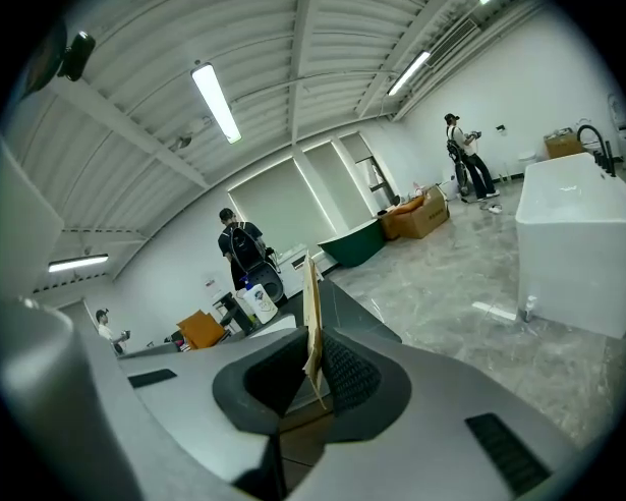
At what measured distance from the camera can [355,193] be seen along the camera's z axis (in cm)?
335.9

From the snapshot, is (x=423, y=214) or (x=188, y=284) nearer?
(x=423, y=214)

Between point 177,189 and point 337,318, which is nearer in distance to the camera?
point 337,318

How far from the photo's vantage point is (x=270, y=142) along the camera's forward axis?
2728 mm

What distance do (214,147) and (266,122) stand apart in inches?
38.33

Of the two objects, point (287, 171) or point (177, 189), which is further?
point (287, 171)

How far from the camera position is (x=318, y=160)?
10.542ft

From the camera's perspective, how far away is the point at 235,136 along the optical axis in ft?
5.552

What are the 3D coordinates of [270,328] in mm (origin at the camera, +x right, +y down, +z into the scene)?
(-160, 291, 528)

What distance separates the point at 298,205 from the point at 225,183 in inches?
64.30

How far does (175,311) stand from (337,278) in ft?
11.630

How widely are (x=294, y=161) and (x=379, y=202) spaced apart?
2328mm

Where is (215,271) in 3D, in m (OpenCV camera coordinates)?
(-1.966, 0.418, 2.786)

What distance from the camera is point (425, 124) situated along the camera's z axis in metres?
2.657

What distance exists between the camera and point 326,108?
2.496m

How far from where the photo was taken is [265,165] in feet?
9.808

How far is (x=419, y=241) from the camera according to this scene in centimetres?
211.7

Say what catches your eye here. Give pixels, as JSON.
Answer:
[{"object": "box", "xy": [310, 300]}]
